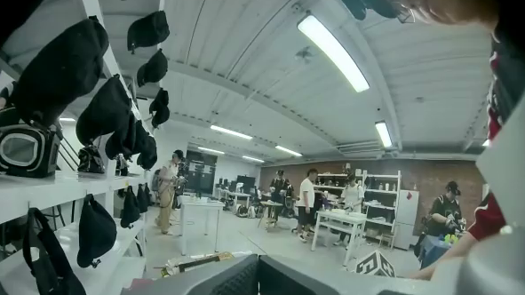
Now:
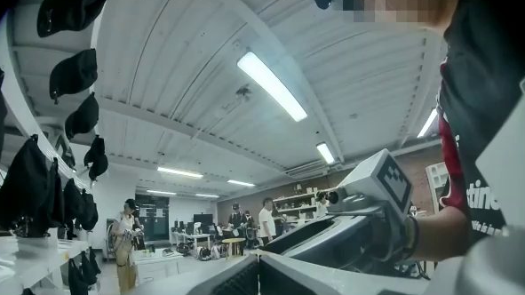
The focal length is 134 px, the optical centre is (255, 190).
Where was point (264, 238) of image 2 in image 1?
[301, 207]
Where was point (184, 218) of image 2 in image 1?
[228, 176]
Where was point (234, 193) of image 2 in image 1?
[279, 160]
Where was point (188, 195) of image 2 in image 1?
[235, 156]
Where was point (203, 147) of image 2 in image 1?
[256, 109]
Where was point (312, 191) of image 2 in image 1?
[361, 173]
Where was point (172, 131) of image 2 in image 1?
[228, 90]
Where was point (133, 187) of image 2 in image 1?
[186, 142]
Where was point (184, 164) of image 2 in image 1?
[235, 125]
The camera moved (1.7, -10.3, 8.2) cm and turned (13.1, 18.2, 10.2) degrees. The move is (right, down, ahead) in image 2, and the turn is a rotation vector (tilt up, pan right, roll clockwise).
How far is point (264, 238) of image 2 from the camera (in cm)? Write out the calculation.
Match in image 1: (301, 207)
Lens distortion: small
Without the rotation = (301, 207) rotated by (-13.1, -18.2, -10.2) degrees = (263, 233)
Shift in y = 233 - 238 = -5 px, too small to triangulate
Depth ~ 277.6 cm
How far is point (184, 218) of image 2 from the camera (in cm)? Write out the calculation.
Match in image 1: (228, 176)
Lens distortion: too large to triangulate
Depth ~ 445.3 cm
